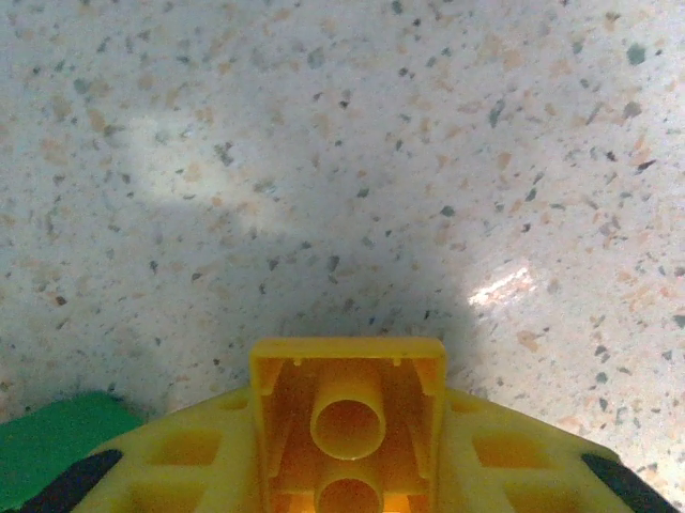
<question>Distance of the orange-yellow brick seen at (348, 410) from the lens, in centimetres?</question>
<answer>about 7.8 centimetres</answer>
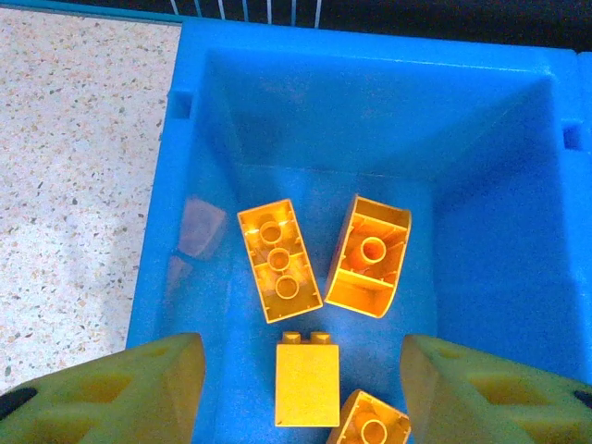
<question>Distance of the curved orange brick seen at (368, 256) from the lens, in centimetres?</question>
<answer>about 19.4 centimetres</answer>
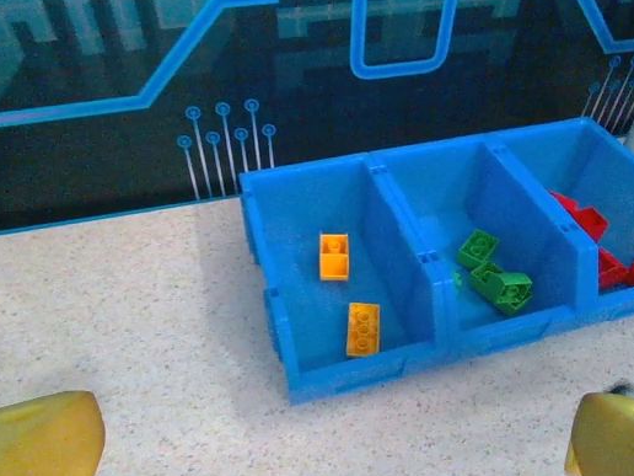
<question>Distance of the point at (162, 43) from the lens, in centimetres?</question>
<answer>about 53.5 centimetres</answer>
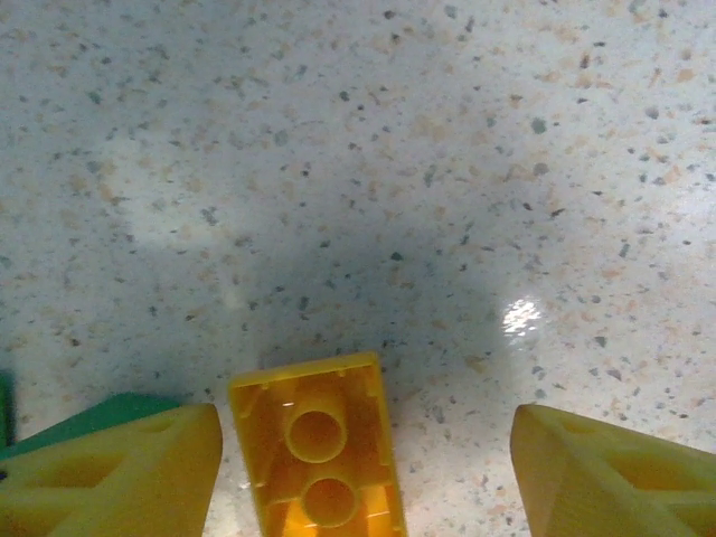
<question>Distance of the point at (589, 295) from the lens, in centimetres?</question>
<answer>about 11.0 centimetres</answer>
